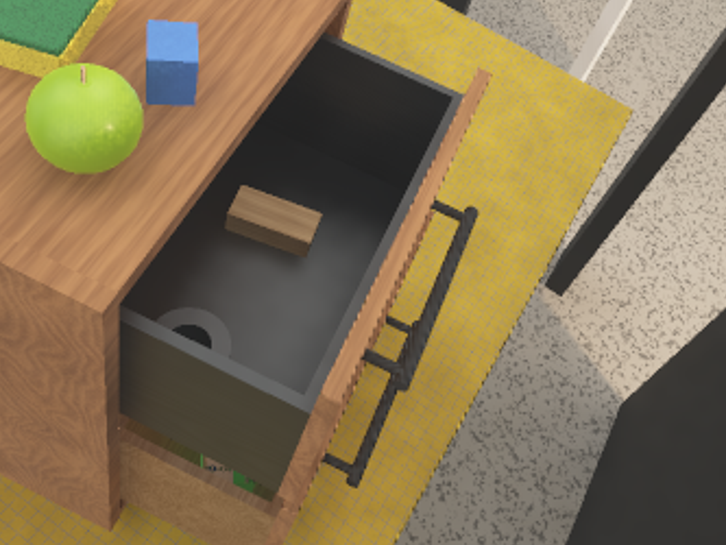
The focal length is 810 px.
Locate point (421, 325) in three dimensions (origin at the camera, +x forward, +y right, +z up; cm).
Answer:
(54.5, 3.9, -3.4)

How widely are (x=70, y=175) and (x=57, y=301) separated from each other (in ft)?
0.24

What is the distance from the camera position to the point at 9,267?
0.40 meters

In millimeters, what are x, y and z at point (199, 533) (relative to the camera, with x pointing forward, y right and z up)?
(677, -131, -207)

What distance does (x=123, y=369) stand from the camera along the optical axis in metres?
0.50

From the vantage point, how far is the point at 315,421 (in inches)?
17.63

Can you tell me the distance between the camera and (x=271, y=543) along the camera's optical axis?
0.62 metres

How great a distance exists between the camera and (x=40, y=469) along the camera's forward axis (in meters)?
0.64

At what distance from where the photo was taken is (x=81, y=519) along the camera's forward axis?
68.9cm

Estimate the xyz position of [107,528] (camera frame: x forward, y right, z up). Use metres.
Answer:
(0.685, -0.208, -0.206)

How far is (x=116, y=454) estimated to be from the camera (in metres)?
0.58

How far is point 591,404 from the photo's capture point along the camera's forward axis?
1.61 m

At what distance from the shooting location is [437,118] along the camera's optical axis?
25.10 inches
